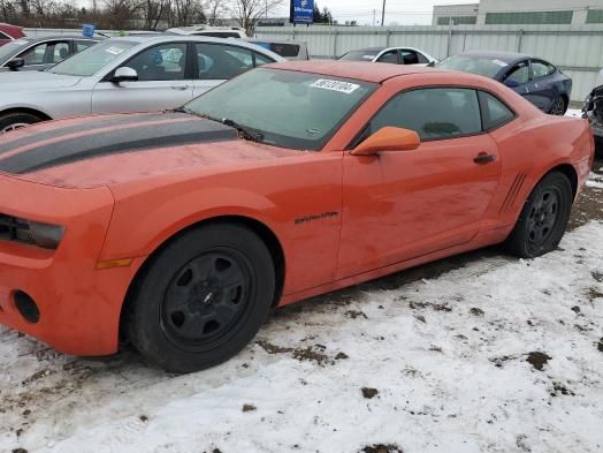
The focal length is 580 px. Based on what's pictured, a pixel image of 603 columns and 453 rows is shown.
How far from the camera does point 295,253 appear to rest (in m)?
2.91

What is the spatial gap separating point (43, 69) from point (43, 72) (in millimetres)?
1141

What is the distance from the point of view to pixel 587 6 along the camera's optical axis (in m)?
54.2

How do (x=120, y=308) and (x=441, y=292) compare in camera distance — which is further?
(x=441, y=292)

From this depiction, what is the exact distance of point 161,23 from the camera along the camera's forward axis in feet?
163

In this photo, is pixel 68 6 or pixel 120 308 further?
pixel 68 6

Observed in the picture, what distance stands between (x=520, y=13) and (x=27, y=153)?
61755 millimetres

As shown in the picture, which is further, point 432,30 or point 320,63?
point 432,30

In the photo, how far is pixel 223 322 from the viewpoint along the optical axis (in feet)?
9.06

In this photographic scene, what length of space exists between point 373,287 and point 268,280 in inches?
47.0

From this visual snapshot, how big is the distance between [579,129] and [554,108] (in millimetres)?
8344

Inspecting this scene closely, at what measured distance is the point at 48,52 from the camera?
872cm

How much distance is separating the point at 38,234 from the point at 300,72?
2.08 meters

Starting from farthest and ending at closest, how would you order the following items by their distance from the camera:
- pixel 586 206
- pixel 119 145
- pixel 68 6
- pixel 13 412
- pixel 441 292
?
pixel 68 6
pixel 586 206
pixel 441 292
pixel 119 145
pixel 13 412

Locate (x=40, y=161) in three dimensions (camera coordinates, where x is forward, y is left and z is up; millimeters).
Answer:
(2629, 1205, 298)

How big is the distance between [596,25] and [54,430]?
20981mm

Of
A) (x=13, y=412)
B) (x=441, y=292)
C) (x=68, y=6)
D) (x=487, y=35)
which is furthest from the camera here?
(x=68, y=6)

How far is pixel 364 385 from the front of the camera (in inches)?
107

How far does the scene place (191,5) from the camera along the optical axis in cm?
5088

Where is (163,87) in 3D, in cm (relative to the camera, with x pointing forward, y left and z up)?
(631, 151, 153)

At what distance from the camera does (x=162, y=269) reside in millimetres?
2428

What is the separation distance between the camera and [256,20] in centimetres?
5647

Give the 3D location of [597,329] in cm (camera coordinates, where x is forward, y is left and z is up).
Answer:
(349, -174, -60)
